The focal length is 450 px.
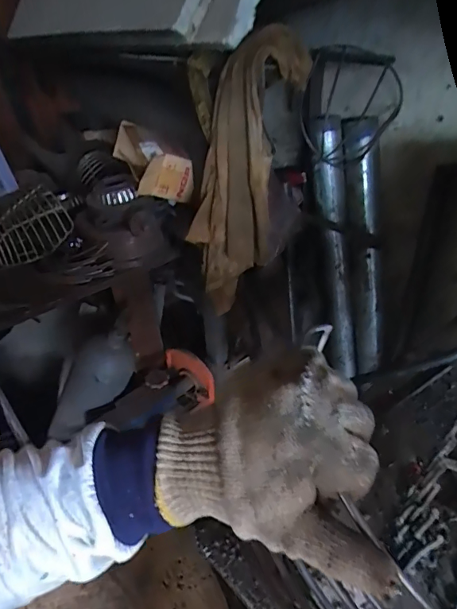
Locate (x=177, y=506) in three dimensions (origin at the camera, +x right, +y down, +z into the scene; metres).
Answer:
(-0.030, 0.118, 0.262)

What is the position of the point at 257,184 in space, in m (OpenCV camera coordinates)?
(0.057, -0.232, 0.885)

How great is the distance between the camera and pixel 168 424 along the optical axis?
0.283m

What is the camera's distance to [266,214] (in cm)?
92.3

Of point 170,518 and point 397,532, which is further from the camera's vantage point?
point 397,532

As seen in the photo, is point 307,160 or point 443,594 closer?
point 443,594

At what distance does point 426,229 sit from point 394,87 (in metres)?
0.343

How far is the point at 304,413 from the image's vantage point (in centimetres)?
24.1

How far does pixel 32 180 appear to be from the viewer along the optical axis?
1.441 metres

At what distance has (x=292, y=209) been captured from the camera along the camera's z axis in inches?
41.32

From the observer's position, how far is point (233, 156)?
0.900 metres

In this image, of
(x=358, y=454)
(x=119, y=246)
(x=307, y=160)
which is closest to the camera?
(x=358, y=454)

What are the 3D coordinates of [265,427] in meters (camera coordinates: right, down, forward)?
(0.020, 0.067, 0.245)

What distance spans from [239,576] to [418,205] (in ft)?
3.258

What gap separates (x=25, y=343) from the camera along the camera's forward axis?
5.521 ft

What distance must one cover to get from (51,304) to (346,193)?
0.768 metres

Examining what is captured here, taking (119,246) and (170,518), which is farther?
(119,246)

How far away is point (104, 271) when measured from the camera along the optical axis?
1.090 meters

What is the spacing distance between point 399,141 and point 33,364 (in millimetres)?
1487

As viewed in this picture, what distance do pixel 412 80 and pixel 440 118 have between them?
0.346ft

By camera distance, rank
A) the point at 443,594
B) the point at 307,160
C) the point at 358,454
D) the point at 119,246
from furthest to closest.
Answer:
the point at 307,160 > the point at 119,246 > the point at 443,594 > the point at 358,454

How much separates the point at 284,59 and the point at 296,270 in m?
0.605

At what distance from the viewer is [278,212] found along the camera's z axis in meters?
1.005
